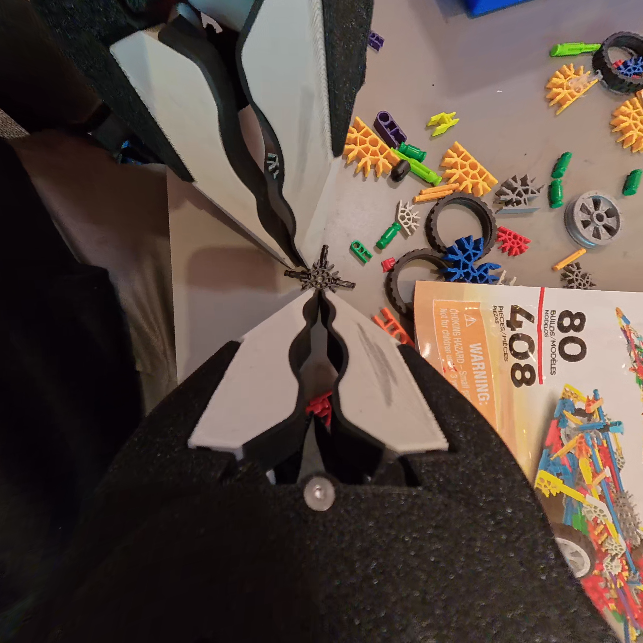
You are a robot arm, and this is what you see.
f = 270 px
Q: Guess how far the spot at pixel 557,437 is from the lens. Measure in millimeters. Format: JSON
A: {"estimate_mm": 161}
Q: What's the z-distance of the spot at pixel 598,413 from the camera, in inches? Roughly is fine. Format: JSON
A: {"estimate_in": 7}
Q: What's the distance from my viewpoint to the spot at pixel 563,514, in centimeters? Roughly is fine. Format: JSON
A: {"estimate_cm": 16}
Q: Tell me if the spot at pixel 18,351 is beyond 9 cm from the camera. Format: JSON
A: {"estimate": true}
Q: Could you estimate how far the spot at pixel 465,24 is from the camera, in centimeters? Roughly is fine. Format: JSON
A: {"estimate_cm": 19}
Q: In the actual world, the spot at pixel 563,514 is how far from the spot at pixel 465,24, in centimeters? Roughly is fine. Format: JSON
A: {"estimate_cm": 32}
